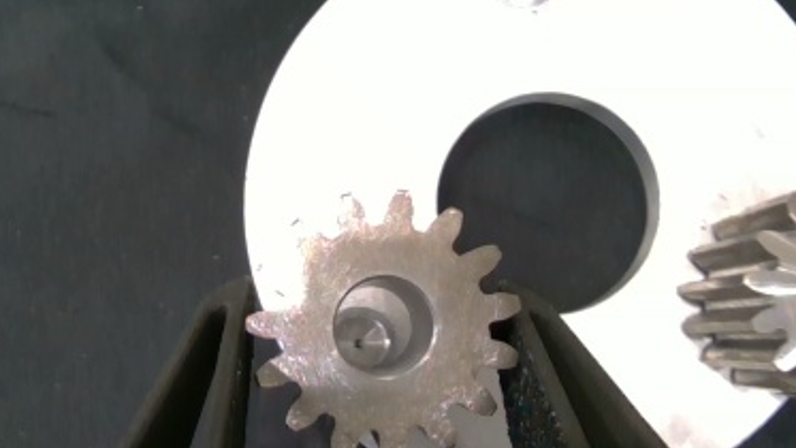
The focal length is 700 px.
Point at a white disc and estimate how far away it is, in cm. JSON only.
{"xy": [662, 45], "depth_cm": 15.0}
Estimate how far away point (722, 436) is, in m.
0.152
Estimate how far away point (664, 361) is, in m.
0.152
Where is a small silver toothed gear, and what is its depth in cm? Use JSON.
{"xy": [387, 346], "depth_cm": 11.0}
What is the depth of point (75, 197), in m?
0.167
